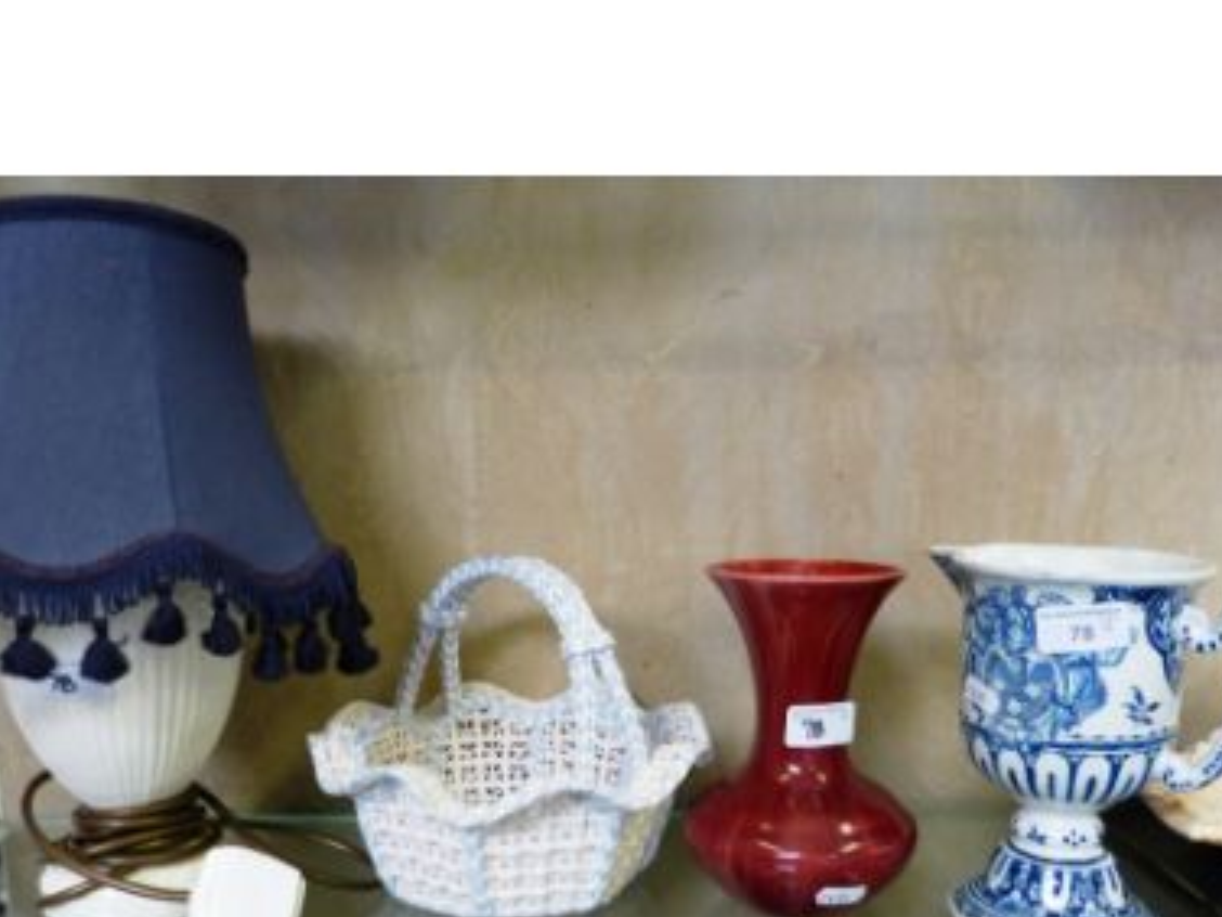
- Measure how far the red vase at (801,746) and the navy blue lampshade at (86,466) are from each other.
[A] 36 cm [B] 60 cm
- A
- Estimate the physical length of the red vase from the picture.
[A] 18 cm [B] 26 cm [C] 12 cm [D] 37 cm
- A
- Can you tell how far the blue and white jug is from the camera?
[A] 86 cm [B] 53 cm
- B
